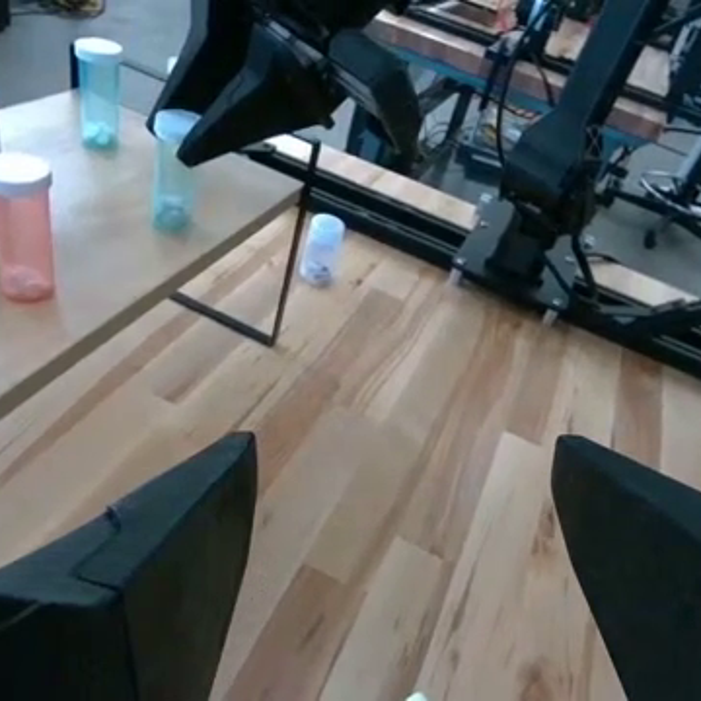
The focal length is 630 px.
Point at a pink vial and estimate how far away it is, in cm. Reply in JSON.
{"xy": [16, 178], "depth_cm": 24.9}
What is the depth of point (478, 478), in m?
0.47
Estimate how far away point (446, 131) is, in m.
2.62
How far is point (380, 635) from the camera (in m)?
0.36
